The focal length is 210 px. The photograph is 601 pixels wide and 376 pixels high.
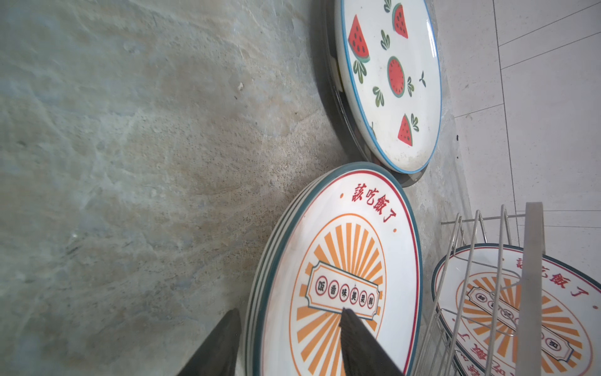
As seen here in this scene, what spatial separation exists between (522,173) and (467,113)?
16.4 centimetres

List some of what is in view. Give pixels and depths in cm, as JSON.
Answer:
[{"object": "watermelon plate", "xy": [393, 84], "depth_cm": 22.7}]

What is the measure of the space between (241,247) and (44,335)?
85 millimetres

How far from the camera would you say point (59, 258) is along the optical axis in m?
0.08

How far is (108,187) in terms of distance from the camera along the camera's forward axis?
0.09m

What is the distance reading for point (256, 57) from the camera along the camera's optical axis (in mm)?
142

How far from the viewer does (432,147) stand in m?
0.26

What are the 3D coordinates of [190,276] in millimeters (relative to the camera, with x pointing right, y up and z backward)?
(-54, -38, -113)

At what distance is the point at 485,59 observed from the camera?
396mm

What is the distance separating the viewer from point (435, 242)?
1.134ft

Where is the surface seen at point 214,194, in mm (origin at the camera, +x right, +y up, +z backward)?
(-44, 3, -122)

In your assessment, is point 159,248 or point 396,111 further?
point 396,111

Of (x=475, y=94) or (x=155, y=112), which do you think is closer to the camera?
(x=155, y=112)

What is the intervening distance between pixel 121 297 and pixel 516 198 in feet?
2.29

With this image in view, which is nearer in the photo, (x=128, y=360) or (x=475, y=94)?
(x=128, y=360)

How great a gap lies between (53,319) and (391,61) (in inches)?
12.08

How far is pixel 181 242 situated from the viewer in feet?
0.36

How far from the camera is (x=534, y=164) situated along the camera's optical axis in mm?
426
